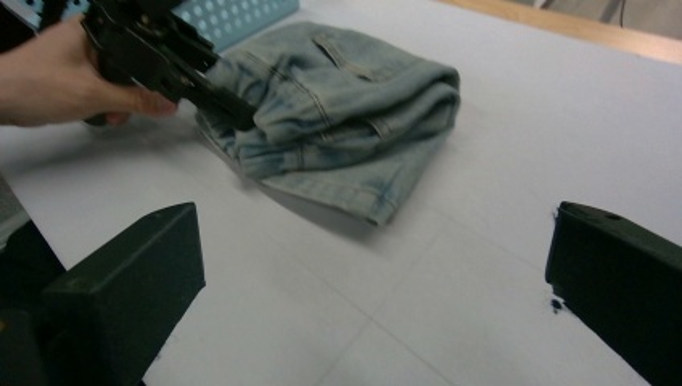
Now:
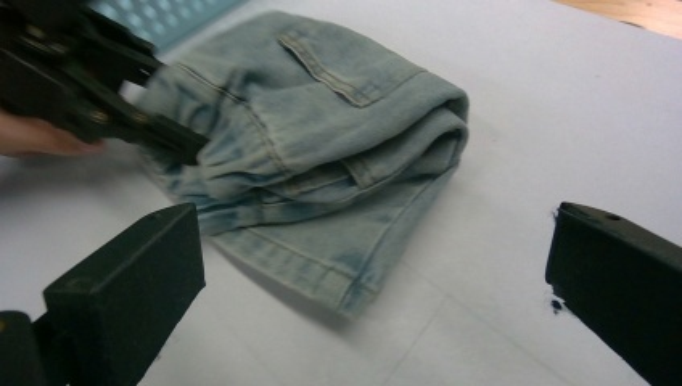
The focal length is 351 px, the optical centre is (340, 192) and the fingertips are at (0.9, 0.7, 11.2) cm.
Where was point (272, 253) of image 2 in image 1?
[312, 185]
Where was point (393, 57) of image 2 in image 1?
[400, 52]
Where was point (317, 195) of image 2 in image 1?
[347, 142]
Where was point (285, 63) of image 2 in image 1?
[318, 55]
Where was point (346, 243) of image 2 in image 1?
[371, 174]
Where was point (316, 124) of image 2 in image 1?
[347, 87]
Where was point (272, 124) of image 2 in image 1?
[314, 88]
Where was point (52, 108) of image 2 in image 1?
[152, 72]
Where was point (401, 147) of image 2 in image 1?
[411, 108]
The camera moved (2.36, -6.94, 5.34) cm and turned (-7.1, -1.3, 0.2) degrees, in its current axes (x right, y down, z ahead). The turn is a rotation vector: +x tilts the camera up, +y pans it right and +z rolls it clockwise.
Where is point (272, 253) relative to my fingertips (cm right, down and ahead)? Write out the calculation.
In image 1: (312, 185)
Lens distortion: small
Corrected for the turn = (312, 185) rotated by (7.1, 1.3, -0.2) degrees = (320, 141)
Shift in y = 141 − 253 = -112 px
Pixels from centre = 141 − 192 = -51 px
Depth = (focal length × move down − pixels from centre × move ahead) ÷ shift = (351 × (-6.94) − (-51) × 5.34) ÷ (-112) = (-2435.94 − (-272.34)) ÷ (-112) = -2163.6 ÷ (-112) = 19.3 cm
Right of the camera = (x − centre x) × depth ÷ focal length = (272 − 340) × 19.3 ÷ 351 = -3.7 cm
Down from the camera = (y − centre y) × depth ÷ focal length = (253 − 192) × 19.3 ÷ 351 = 3.4 cm
From the fingertips = (right, down, depth) − fingertips = (-3.7, 3.4, 19.3) − (0.9, 0.7, 11.2) = (-4.6, 2.7, 8.1) cm
Would the fingertips close on that exact spot? no
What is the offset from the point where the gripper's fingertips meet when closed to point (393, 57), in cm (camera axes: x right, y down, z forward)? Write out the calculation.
In image 1: (400, 52)
Lens distortion: small
Corrected for the turn = (400, 52) rotated by (7.1, 1.3, -0.2) degrees = (412, -2)
Shift in y = -2 − 57 = -59 px
Pixels from centre = -2 − 192 = -194 px
Depth = (focal length × move down − pixels from centre × move ahead) ÷ shift = (351 × (-6.94) − (-194) × 5.34) ÷ (-59) = (-2435.94 − (-1035.96)) ÷ (-59) = -1399.98 ÷ (-59) = 23.7 cm
Right of the camera = (x − centre x) × depth ÷ focal length = (393 − 340) × 23.7 ÷ 351 = 3.6 cm
Down from the camera = (y − centre y) × depth ÷ focal length = (57 − 192) × 23.7 ÷ 351 = -9.1 cm
From the fingertips = (right, down, depth) − fingertips = (3.6, -9.1, 23.7) − (0.9, 0.7, 11.2) = (2.7, -9.8, 12.5) cm
Would the fingertips close on that exact spot? no
